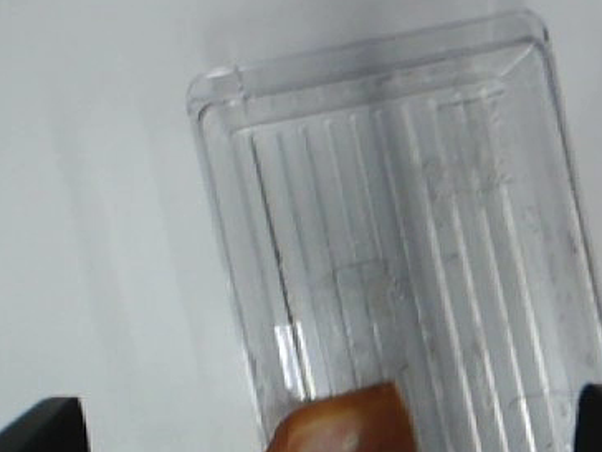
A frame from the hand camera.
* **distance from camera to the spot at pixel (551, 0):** 0.341 meters.
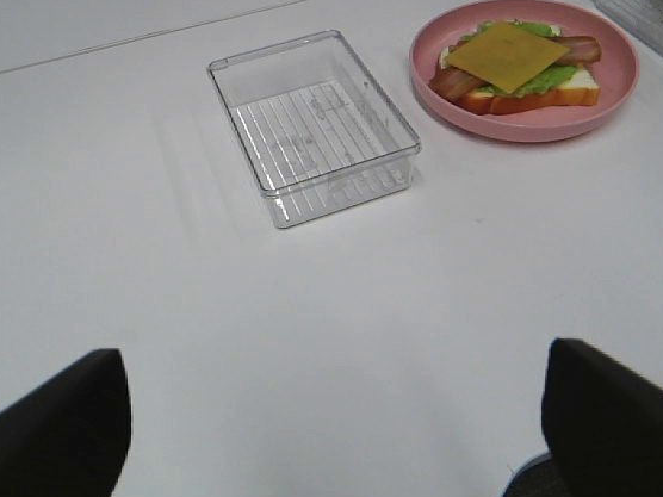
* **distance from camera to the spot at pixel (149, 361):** 0.408 meters.
